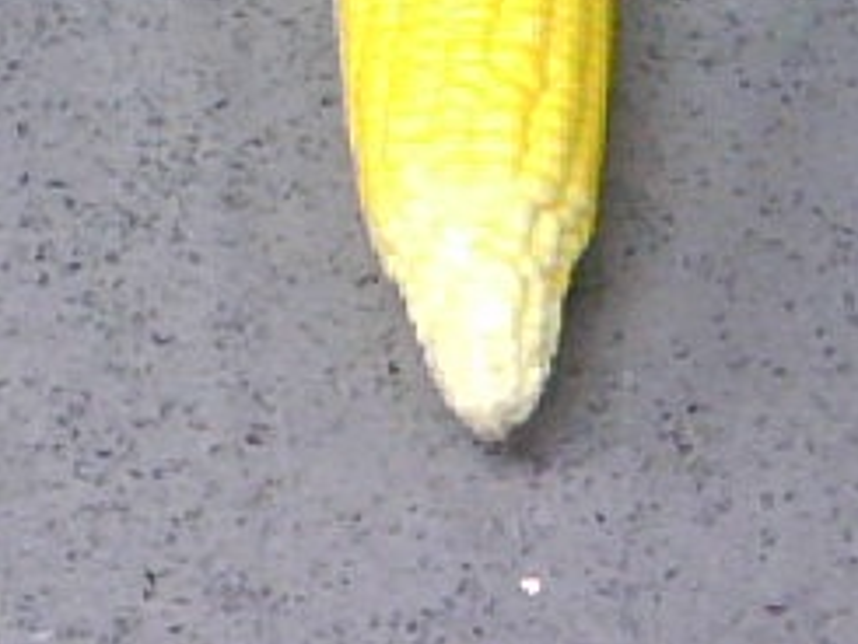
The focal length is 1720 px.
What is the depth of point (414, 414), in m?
0.288
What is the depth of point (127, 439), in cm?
28.5
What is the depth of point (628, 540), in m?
0.277
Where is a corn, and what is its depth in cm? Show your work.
Pixel: (481, 12)
Edges: (341, 71), (614, 60)
Size in the image = sqrt((614 - 341)**2 + (71 - 60)**2) = 273 px
Real size ~ 4.5 cm
Distance = focal length * real size / size in the image = 1720 * 4.5 / 273 = 28.4 cm
